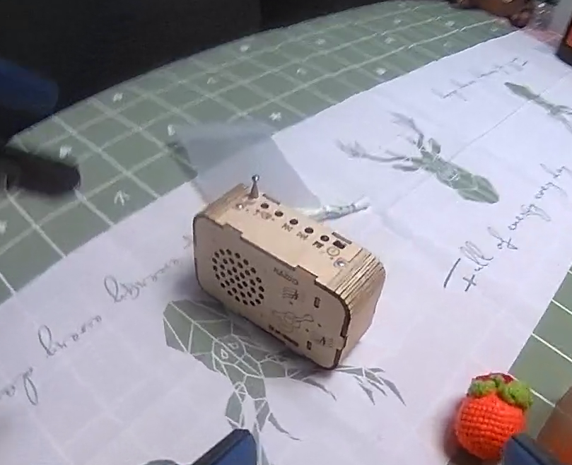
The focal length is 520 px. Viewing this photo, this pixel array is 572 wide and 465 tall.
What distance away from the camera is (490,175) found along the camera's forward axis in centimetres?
50.0

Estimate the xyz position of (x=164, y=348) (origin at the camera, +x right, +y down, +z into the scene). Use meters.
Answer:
(-0.078, 0.070, 0.325)

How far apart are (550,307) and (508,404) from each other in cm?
14.7

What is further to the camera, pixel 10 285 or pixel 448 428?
pixel 10 285

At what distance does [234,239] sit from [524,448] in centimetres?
21.9

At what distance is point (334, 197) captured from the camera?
1.466 ft

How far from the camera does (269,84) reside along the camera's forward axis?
0.59m

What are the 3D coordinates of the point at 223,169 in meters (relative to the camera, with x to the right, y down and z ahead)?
(-0.055, -0.056, 0.464)

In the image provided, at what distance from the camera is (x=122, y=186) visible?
17.19 inches

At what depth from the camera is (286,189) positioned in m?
0.45

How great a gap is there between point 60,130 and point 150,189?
14.7 centimetres

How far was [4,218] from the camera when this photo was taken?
1.314 feet

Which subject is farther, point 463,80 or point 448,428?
point 463,80

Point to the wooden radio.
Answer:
[288, 282]

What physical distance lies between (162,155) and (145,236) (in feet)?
0.34

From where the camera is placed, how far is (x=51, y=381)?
0.984 feet

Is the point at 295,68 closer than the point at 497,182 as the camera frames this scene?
No

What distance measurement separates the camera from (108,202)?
0.42m
